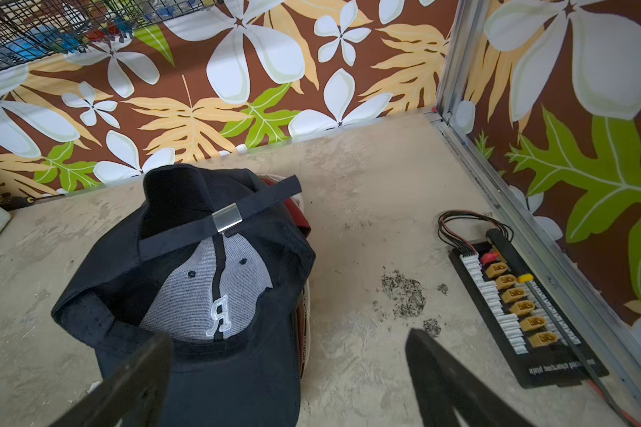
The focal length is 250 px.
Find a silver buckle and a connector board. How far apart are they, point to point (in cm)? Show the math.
Silver buckle: at (226, 217), depth ≈ 18.6 cm
Connector board: at (543, 361), depth ≈ 23.6 cm
Difference across the image ≈ 31.8 cm
Depth difference = 23.6 − 18.6 = 5.0 cm
Straight-line distance = √(difference across the image² + depth difference²) = √(31.8² + 5.0²) = 32.2 cm
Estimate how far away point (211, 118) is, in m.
0.540
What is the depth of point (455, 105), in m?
0.520
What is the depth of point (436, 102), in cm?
54.0
